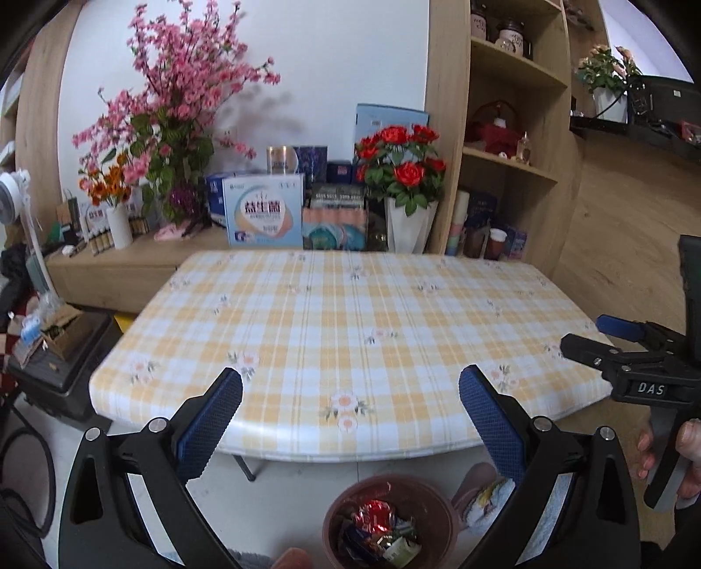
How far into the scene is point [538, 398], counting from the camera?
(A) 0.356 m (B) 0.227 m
A
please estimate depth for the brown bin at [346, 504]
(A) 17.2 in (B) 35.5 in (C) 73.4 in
A
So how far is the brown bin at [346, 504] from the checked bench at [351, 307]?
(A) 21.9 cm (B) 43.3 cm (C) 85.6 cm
B
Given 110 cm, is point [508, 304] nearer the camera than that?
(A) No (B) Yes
B
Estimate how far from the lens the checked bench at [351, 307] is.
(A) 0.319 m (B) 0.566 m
B
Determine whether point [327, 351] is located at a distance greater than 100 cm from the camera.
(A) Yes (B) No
B
